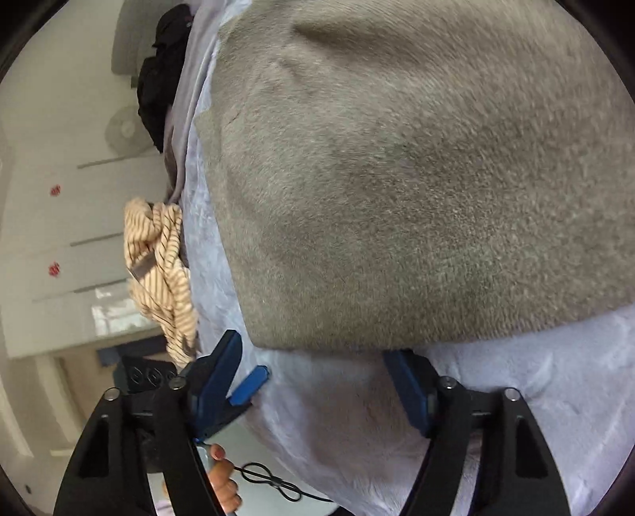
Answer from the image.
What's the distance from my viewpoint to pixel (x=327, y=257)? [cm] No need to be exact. 12 centimetres
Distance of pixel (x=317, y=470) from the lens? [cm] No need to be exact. 20 centimetres
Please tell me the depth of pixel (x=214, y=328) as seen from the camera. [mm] 448 millimetres
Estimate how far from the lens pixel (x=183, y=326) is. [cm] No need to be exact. 60 centimetres
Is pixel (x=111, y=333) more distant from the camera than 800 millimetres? yes
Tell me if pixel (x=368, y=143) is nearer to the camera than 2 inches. no
